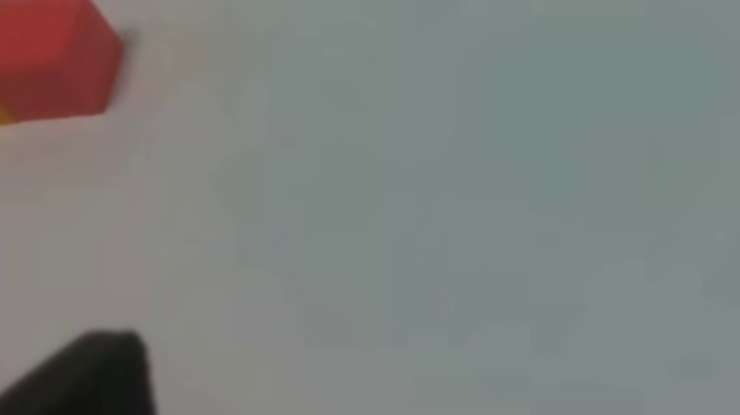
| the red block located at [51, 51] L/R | Left |
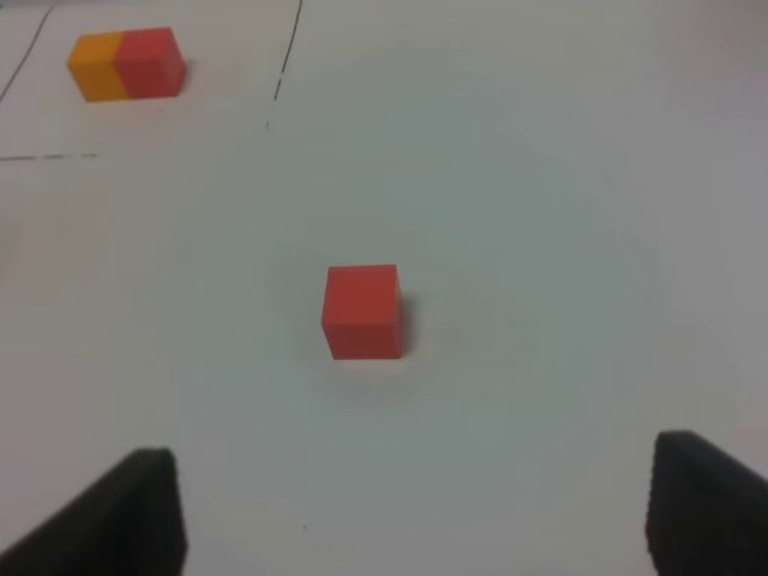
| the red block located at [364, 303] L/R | Left |
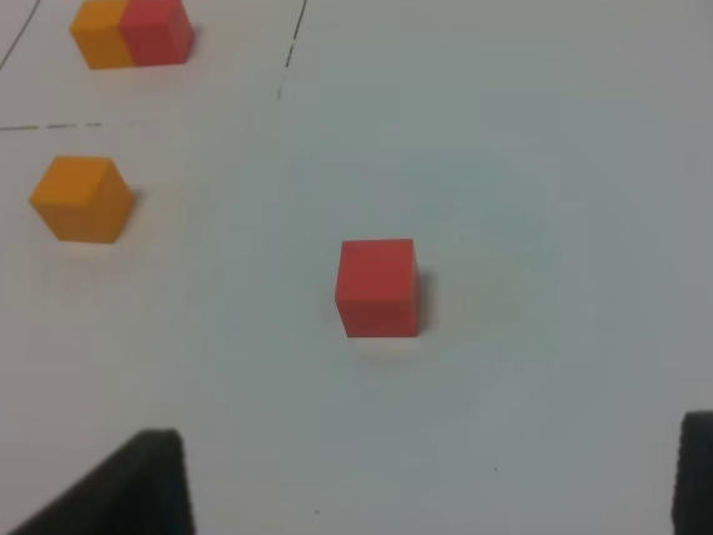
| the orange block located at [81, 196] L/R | Left |
